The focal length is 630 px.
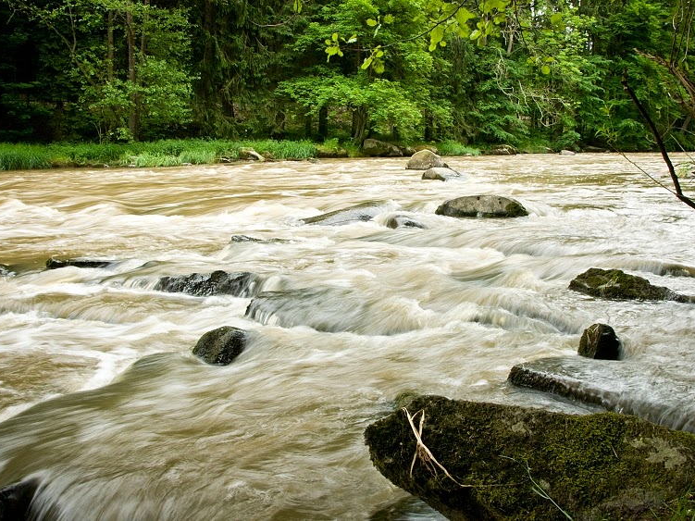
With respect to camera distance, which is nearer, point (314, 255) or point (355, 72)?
point (314, 255)

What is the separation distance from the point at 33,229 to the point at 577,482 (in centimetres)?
1014

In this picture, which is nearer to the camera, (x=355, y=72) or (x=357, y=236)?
(x=357, y=236)

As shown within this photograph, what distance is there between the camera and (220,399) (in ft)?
12.5

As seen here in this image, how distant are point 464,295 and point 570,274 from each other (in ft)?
4.32

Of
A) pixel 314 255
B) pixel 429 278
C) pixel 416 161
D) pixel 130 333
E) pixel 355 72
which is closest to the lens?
pixel 130 333

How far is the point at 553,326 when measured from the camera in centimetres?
485

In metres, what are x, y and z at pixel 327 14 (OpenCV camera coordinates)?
(-0.94, -11.46, 29.19)

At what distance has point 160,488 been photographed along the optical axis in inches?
110

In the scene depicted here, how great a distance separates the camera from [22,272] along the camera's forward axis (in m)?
7.10

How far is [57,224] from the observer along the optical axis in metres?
10.7

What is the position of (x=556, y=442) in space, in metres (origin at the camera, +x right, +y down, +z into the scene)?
(0.70, 0.61, 2.07)

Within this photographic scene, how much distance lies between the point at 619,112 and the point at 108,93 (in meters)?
30.4

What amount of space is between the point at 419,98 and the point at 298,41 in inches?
257

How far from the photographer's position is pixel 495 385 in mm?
3716

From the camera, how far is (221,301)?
5.88 metres

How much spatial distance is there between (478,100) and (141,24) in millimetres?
19016

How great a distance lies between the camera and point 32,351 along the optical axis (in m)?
4.74

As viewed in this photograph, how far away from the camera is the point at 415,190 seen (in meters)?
14.3

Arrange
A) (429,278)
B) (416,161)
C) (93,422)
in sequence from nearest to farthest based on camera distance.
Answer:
(93,422) → (429,278) → (416,161)

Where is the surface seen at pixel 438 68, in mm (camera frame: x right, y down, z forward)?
(4698, -9908, 32173)

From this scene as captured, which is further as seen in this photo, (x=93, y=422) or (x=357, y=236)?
(x=357, y=236)

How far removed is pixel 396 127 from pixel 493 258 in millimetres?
23112
